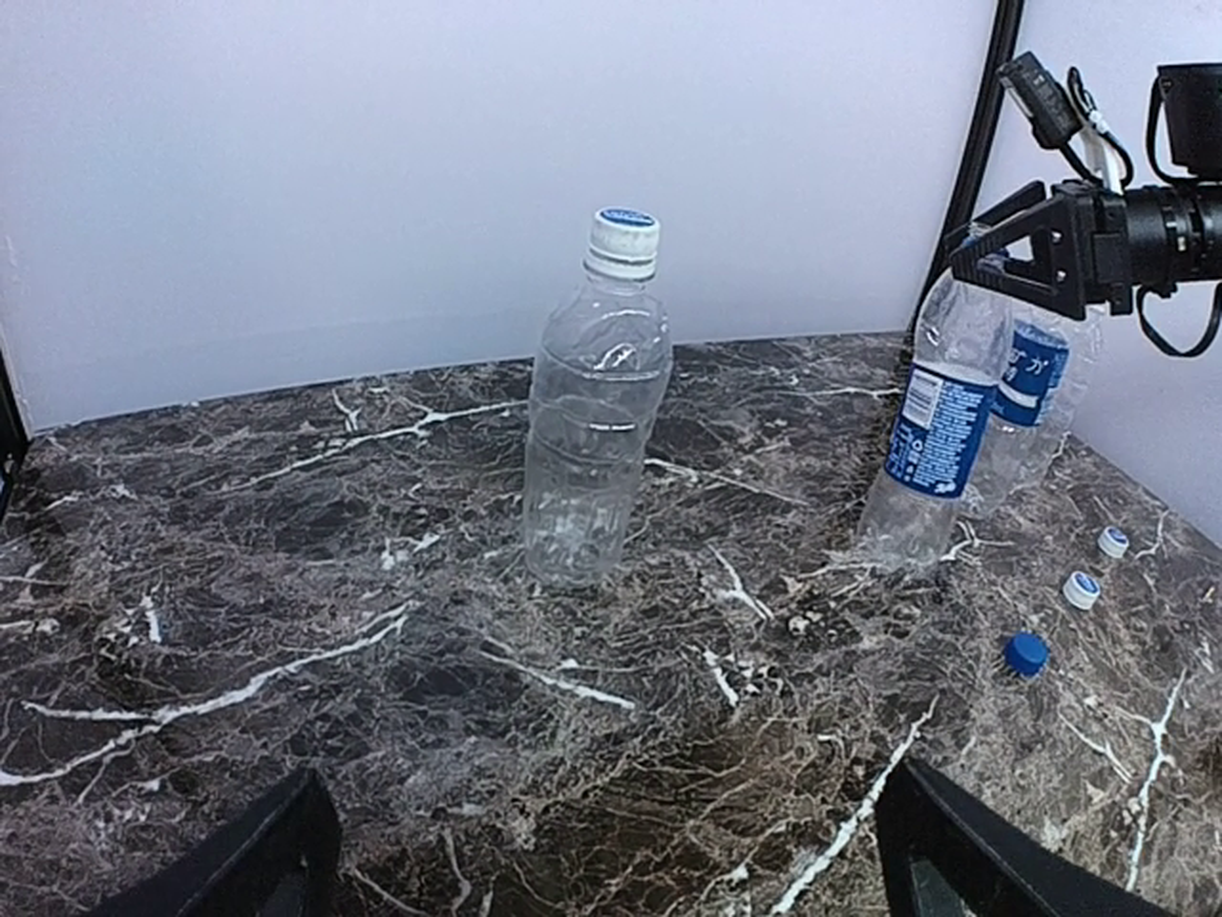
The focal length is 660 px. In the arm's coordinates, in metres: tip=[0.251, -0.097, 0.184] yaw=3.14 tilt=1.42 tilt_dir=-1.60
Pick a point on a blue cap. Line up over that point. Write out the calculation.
Blue cap: pixel (1024, 654)
Spot straight below the gripper: below the picture
Gap right in the picture ≈ 0.306 m
Gap up in the picture ≈ 0.181 m
Picture right, in the arm's axes = (cos(yaw), sin(yaw)) = (cos(3.14), sin(3.14)) = (-1.000, 0.002)
Picture up, in the arm's axes = (-sin(yaw), cos(yaw)) = (-0.002, -1.000)
Move = gap right × picture right + gap up × picture up = 0.306 × (-1.000, 0.002) + 0.181 × (-0.002, -1.000) = (-0.306, -0.180) m
New position = tip + move = (0.251, -0.097) + (-0.306, -0.180) = (-0.055, -0.277) m
Distance to move = √((-0.306)² + (-0.180)²) = 0.355 m
Lined up before the move (within 0.02 m)? 0.355 ≥ 0.02, so no
